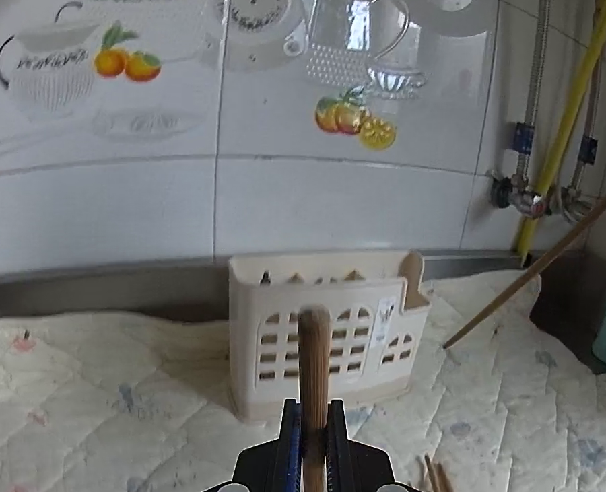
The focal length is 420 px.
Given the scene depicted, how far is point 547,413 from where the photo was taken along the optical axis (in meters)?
0.389

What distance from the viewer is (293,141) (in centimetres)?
43.0

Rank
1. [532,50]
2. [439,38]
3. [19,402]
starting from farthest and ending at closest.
1. [532,50]
2. [439,38]
3. [19,402]

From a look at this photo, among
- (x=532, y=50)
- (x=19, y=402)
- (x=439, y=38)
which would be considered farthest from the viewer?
(x=532, y=50)

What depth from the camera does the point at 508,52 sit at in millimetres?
467

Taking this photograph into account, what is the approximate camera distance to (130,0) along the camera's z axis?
32.3 centimetres

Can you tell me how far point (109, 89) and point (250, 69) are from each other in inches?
5.48

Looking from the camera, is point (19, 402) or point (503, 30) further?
point (503, 30)

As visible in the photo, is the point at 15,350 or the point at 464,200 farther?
the point at 464,200

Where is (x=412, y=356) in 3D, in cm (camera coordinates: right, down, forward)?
(11.5, 11.4, 41.4)

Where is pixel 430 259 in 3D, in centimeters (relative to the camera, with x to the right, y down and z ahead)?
(16.0, 1.4, 50.7)

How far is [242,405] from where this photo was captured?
14.21 inches

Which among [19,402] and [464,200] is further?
[464,200]

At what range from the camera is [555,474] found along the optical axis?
30.3 centimetres

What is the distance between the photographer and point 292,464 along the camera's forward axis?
0.290ft

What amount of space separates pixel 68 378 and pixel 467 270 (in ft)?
1.691

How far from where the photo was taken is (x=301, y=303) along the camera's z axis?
33.2 cm

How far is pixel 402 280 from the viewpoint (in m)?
0.358

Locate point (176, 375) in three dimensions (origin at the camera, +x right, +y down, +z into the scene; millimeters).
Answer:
(-136, 133, 411)

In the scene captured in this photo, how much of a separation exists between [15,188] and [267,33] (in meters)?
0.294

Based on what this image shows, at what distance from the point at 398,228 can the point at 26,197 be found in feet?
1.410

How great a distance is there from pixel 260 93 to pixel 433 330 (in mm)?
368

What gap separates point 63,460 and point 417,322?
360mm
